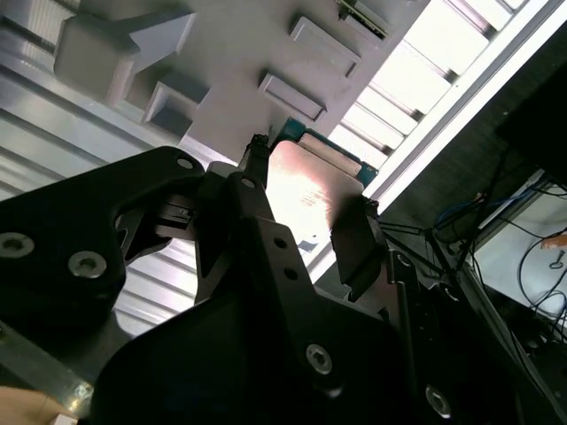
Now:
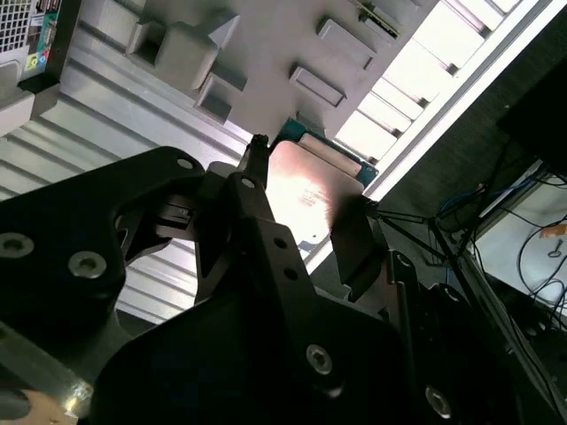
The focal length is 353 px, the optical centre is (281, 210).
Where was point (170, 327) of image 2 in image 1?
on the gripper
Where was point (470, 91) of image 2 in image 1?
[473, 102]
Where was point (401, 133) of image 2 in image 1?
[392, 150]
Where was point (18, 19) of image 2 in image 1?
out of view
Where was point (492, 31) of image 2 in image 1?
[498, 31]
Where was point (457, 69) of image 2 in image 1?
[457, 76]
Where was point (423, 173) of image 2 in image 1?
[419, 182]
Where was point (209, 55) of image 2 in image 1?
[126, 61]
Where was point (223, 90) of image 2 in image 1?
[179, 102]
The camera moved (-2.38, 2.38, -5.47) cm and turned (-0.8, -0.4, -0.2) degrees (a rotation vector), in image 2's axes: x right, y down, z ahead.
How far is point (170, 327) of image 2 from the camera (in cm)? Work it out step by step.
Match in image 1: it moves with the camera, so can't triangulate
Depth by eye ~ 6.5 cm
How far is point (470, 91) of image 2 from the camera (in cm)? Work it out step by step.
Match in image 1: (473, 102)
Lens distortion: small
With the camera's turn undone = (473, 102) rotated by (0.8, 0.4, 0.2) degrees = (477, 97)
Parallax in x = 477 - 470 = 7 px, too small to triangulate
Depth by eye ~ 35.2 cm
